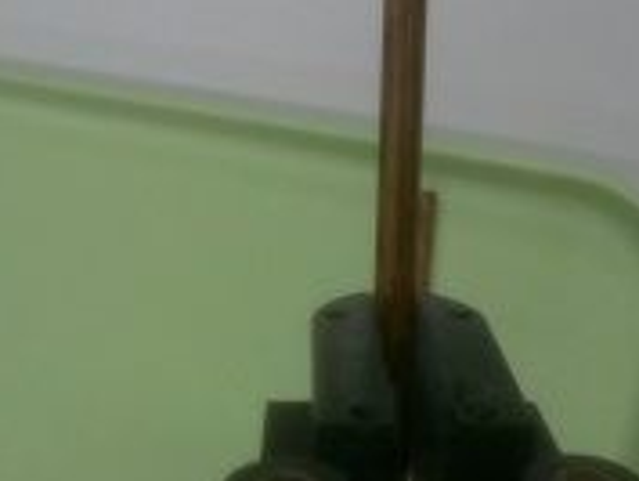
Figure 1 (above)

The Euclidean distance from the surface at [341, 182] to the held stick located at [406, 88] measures 14.1 cm.
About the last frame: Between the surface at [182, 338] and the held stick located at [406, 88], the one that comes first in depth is the held stick located at [406, 88].
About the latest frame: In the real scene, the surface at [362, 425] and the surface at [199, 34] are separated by 21.8 cm, point to point.
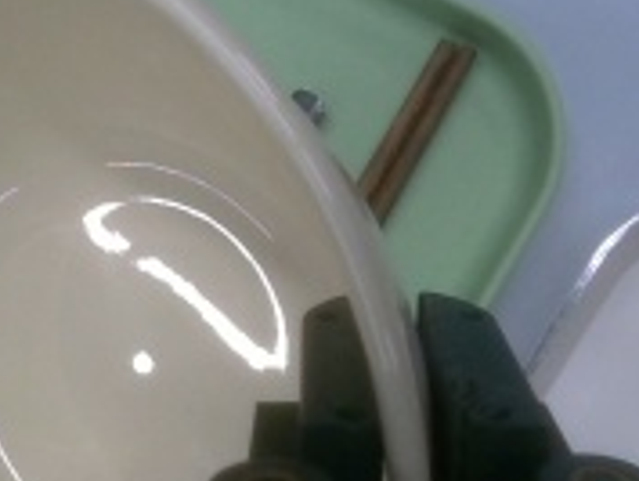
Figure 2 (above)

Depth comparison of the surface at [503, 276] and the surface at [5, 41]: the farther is the surface at [503, 276].
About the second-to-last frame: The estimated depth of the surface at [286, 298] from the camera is 23.6 cm.
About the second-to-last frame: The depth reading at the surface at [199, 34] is 27.0 cm.
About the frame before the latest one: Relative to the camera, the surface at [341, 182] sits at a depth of 23.9 cm.
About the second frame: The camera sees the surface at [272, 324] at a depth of 15.2 cm.
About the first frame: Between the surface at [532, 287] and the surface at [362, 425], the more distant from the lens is the surface at [532, 287].
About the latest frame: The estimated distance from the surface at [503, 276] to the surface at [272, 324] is 6.3 cm.
